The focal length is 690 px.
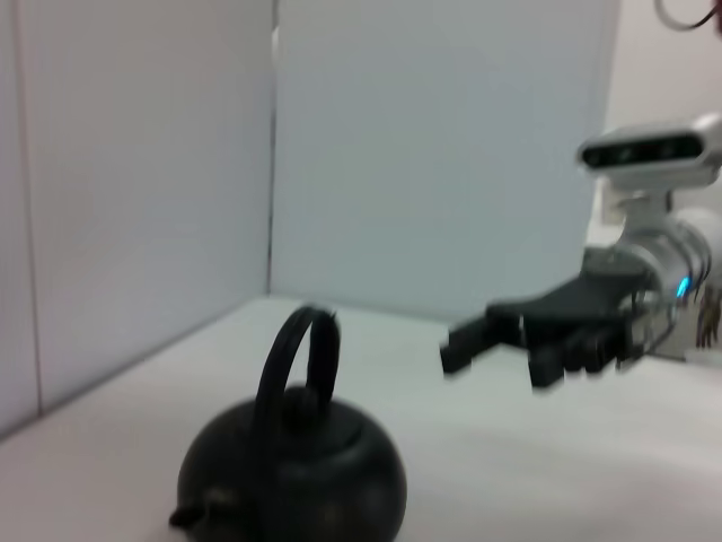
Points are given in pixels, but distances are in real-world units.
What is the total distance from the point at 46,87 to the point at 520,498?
462mm

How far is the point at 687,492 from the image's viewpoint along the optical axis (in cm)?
51.5

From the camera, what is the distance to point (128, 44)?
1.959 ft

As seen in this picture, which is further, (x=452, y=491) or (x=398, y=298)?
(x=398, y=298)

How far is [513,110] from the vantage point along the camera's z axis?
2.572 feet

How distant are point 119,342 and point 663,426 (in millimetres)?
507

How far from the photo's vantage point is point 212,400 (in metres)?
0.613

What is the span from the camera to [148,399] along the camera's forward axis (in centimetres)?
61.0

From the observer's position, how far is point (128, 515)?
17.57 inches

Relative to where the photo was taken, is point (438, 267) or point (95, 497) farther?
point (438, 267)

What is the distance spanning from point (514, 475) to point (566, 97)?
0.438m

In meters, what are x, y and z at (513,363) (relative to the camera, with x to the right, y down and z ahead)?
(0.174, 0.096, 0.744)

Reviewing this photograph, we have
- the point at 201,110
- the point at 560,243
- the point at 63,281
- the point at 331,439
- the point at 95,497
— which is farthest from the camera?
the point at 560,243

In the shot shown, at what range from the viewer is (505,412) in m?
0.626

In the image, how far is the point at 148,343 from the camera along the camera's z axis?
70.6 centimetres

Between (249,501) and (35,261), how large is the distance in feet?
0.995

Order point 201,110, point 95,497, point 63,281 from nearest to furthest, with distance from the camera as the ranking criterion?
point 95,497, point 63,281, point 201,110

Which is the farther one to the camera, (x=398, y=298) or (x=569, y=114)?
(x=398, y=298)

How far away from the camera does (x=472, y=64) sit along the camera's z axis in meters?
0.785

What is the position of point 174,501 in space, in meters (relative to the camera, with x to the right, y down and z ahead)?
(-0.120, 0.153, 0.463)

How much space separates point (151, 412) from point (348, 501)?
27.5cm

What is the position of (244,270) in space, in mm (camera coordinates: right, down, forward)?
(-138, -4, 872)

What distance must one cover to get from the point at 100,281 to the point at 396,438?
0.297 meters
